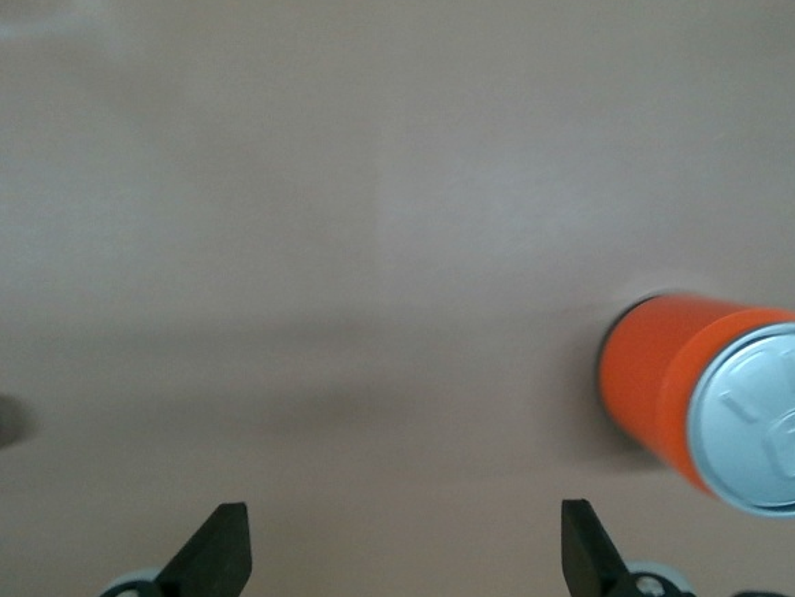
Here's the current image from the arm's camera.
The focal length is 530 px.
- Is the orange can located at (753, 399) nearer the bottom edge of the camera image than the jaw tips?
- No.
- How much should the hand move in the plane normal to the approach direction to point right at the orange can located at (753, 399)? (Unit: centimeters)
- It's 27.2 cm to the right and 4.1 cm down in the gripper's frame.
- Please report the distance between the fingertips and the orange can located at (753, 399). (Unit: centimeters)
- Close to 38.3 cm.
